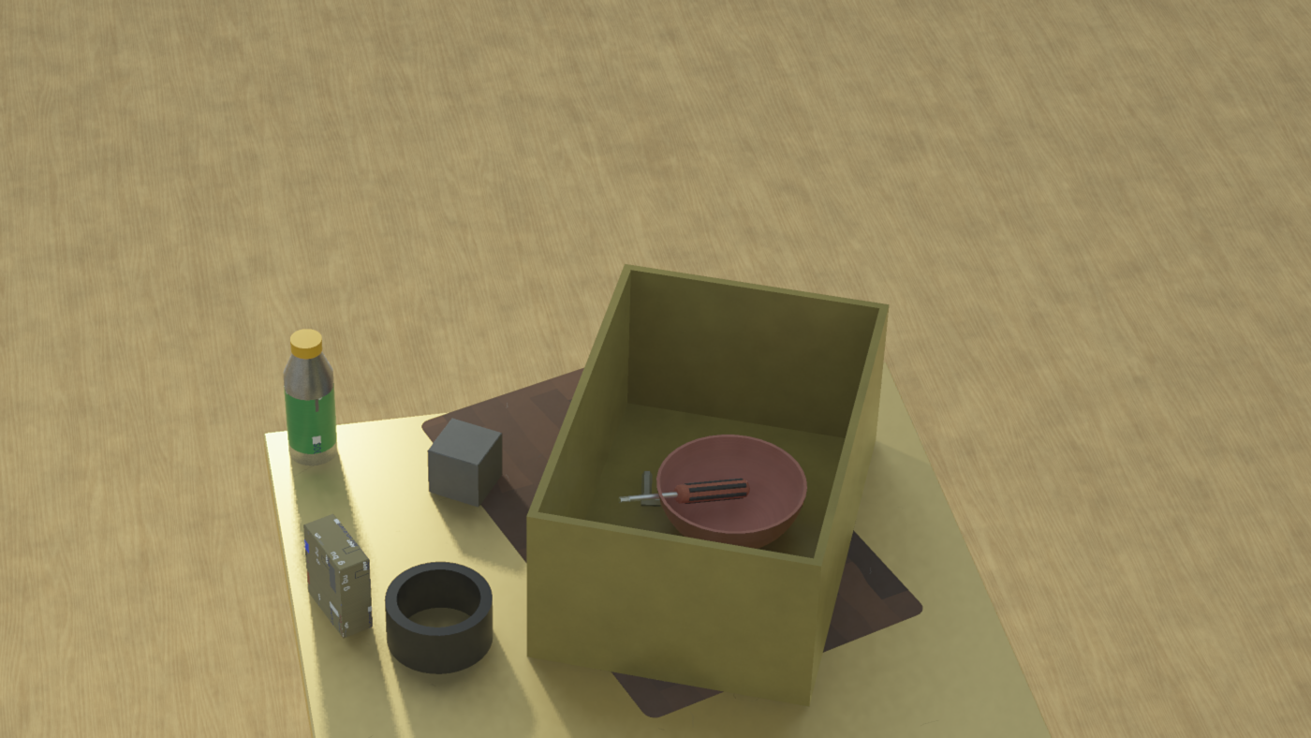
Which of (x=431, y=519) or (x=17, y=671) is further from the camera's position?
(x=17, y=671)

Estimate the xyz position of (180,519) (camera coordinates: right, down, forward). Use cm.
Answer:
(-66.2, 20.9, 393.2)

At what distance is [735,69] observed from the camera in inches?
191.80

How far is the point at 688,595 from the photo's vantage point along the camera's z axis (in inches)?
97.12

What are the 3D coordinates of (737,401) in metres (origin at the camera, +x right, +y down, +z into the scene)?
(0.081, 0.032, 2.807)

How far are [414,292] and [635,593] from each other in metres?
1.932

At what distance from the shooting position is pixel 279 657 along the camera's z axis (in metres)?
3.725

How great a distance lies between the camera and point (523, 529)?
2692 mm

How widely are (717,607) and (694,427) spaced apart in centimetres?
37.6

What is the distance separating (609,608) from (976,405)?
176.0cm

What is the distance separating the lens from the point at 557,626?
2.525 metres

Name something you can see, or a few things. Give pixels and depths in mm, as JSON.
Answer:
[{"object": "bottle", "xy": [310, 401], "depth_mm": 2706}, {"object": "hex key", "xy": [648, 490], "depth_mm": 2723}]

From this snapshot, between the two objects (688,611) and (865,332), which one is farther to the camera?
(865,332)

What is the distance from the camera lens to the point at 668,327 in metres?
2.769

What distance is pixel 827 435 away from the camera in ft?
9.212

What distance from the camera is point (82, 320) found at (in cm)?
427.6

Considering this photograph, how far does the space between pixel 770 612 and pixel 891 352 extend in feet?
6.045

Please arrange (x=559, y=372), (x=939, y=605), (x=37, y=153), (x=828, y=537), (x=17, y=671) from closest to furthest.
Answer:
(x=828, y=537), (x=939, y=605), (x=17, y=671), (x=559, y=372), (x=37, y=153)
